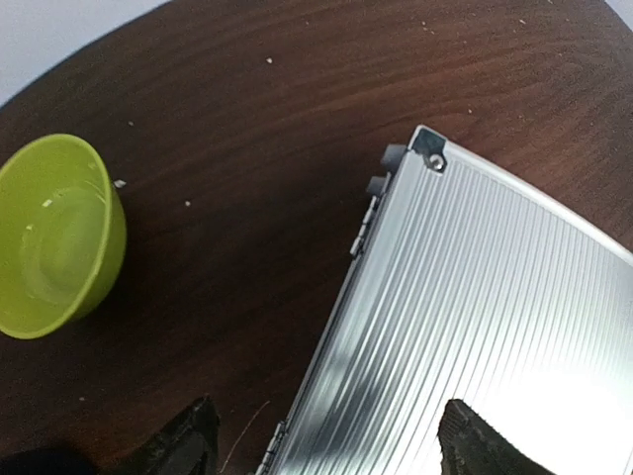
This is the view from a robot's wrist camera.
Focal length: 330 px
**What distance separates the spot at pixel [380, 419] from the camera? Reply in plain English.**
The spot at pixel [380, 419] is at a depth of 4.5 in.

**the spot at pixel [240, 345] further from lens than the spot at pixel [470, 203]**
Yes.

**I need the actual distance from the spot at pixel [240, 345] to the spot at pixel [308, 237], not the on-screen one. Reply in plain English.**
In the real scene, the spot at pixel [240, 345] and the spot at pixel [308, 237] are separated by 2.8 in, point to point.

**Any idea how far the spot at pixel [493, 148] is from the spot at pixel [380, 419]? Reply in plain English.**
The real-world distance between the spot at pixel [493, 148] and the spot at pixel [380, 419] is approximately 7.8 in.

